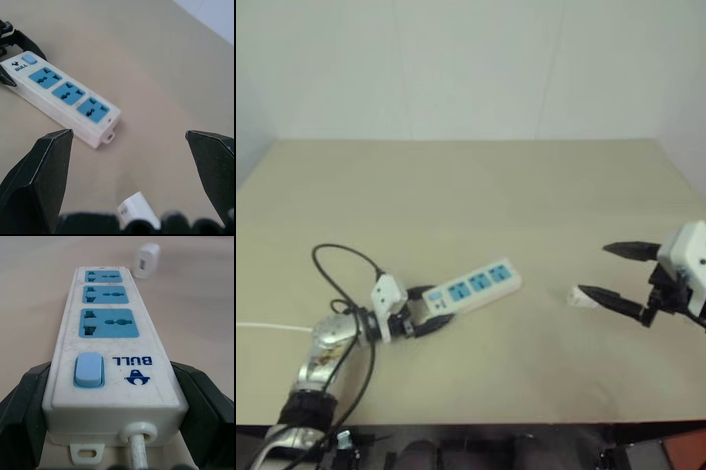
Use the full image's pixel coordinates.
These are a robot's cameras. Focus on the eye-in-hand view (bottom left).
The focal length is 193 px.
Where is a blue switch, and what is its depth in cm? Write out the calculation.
Position in the image: (90, 369)
Opposite edges: (74, 369), (102, 369)
Size in the image = 102 − 74 = 28 px
Physical size ≈ 1.1 cm
Distance = focal length × physical size ÷ size in the image = 193 × 1.1 ÷ 28 = 7.6 cm
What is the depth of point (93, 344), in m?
0.096
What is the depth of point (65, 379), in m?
0.078
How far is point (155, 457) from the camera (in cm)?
8.8
